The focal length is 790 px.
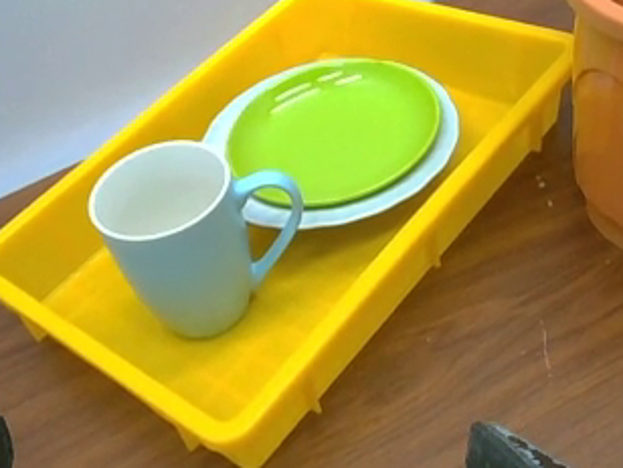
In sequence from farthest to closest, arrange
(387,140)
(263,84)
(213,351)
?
(263,84), (387,140), (213,351)

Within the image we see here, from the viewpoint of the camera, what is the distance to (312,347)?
0.408 metres

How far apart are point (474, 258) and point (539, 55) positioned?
158 millimetres

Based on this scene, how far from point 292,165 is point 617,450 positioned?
27.4 centimetres

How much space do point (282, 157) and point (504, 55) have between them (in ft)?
0.580

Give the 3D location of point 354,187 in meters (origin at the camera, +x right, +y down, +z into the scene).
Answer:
(0.028, -0.029, 0.518)

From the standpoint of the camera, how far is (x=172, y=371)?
0.483 m

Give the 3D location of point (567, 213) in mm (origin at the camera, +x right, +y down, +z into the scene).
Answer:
(166, -12, 522)

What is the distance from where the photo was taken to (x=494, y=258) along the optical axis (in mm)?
506

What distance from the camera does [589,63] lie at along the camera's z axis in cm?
41.5

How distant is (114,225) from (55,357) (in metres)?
0.122

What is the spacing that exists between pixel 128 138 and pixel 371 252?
0.191 m

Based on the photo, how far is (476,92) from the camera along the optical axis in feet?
2.027

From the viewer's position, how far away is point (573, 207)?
1.722 ft

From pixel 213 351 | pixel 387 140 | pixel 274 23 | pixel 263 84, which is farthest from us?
pixel 274 23

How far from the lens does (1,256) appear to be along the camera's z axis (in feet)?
1.673

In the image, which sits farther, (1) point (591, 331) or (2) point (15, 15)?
(2) point (15, 15)

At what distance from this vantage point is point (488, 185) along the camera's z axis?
0.516 meters

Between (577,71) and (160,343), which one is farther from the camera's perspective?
(160,343)

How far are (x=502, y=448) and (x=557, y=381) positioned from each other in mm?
330

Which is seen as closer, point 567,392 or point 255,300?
point 567,392

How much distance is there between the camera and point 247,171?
54.9 centimetres

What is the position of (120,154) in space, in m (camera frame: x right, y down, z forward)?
(-0.135, -0.055, 0.559)
